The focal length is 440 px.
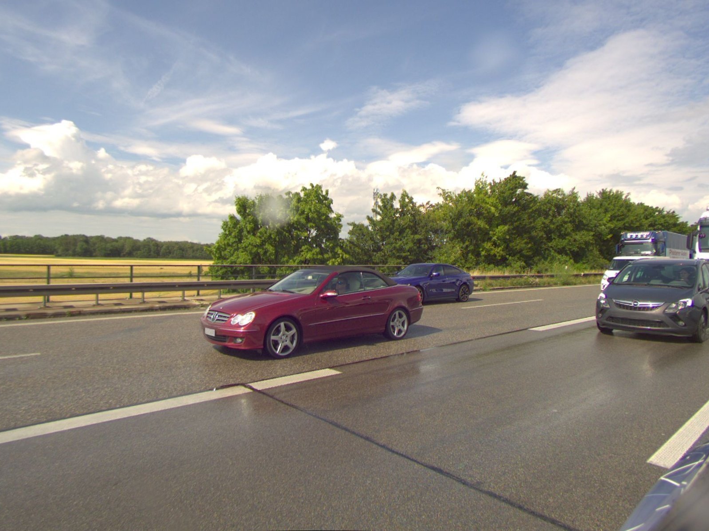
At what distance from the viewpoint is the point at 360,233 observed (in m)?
36.1

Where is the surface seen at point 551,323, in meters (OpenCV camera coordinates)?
(4.78, 1.35, 11.12)

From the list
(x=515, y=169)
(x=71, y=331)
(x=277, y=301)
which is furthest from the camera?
(x=515, y=169)

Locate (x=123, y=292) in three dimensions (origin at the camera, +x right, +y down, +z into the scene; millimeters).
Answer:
(-7244, 819, 13295)

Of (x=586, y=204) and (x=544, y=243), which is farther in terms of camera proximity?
(x=586, y=204)

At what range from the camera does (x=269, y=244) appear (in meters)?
24.6

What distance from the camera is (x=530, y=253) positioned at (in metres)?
37.8

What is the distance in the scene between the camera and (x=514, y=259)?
36.5 m

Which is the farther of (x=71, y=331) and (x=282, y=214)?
(x=282, y=214)

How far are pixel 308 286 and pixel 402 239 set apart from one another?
23408mm

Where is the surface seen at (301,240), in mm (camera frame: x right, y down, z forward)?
(-3169, -1447, 25752)

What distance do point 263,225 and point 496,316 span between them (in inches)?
611

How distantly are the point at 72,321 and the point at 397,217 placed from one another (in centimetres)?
2569

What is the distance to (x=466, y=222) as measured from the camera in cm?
3677

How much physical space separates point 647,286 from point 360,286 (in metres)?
5.91

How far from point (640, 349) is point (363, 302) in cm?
485

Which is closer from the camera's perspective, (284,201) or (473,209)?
(284,201)

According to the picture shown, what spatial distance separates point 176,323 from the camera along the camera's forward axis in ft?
31.8

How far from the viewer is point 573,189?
156 ft

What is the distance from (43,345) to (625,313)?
1108 cm

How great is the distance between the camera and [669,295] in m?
8.98

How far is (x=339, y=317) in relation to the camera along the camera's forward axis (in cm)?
750

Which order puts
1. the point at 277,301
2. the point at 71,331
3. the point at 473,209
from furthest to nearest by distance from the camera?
the point at 473,209, the point at 71,331, the point at 277,301
